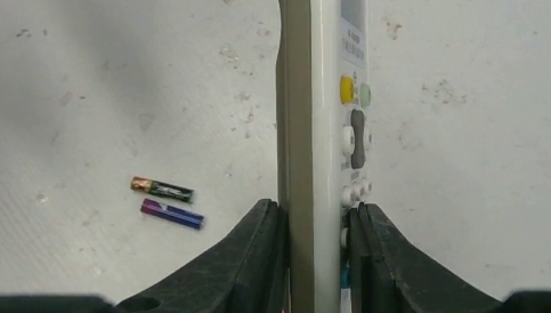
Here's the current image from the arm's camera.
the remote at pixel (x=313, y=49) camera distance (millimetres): 126
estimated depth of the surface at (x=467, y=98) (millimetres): 388
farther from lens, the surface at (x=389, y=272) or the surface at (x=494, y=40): surface at (x=494, y=40)
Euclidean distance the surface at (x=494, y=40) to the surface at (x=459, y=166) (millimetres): 116
